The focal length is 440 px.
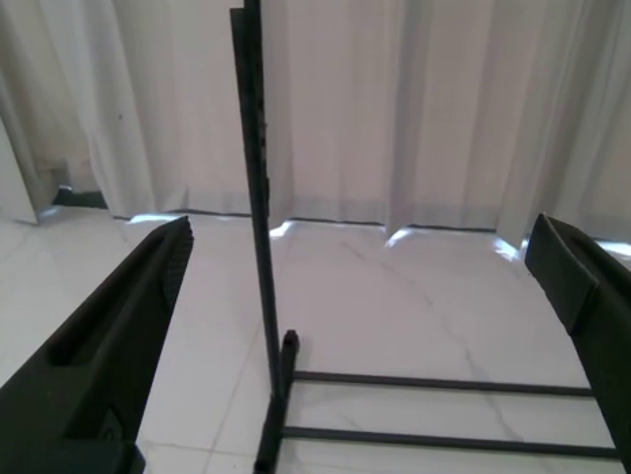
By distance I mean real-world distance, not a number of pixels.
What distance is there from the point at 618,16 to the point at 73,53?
1.492 m

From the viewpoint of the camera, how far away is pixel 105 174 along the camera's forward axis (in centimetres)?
147.9

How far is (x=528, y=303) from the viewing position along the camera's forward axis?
3.874 feet

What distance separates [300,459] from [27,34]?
4.738 feet

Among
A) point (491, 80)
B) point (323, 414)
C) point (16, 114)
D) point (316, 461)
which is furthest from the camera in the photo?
point (16, 114)

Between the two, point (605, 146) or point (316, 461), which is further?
point (605, 146)

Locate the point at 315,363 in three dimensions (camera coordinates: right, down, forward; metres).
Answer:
(0.001, 0.290, 1.007)

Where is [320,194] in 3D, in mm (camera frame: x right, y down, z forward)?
(21, -141, 1497)

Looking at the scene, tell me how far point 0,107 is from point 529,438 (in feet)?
5.628

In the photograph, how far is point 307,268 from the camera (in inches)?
52.39

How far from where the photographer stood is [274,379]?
2.764ft

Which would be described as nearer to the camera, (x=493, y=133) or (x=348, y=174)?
(x=493, y=133)

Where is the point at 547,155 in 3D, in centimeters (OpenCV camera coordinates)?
(67.8, -23.7, 126.6)

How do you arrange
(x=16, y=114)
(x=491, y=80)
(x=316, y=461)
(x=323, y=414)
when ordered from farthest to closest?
(x=16, y=114)
(x=491, y=80)
(x=323, y=414)
(x=316, y=461)

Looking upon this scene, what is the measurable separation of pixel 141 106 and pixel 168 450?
1.007 meters

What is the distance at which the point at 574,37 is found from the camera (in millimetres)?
1119

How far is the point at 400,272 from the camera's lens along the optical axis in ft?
4.290

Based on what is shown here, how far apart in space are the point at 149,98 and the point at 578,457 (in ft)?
4.670

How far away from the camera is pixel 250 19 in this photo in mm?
509

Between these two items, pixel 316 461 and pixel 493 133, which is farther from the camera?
pixel 493 133

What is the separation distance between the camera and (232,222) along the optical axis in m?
1.534

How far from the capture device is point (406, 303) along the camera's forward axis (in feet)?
3.887

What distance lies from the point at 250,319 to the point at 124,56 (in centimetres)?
84.2
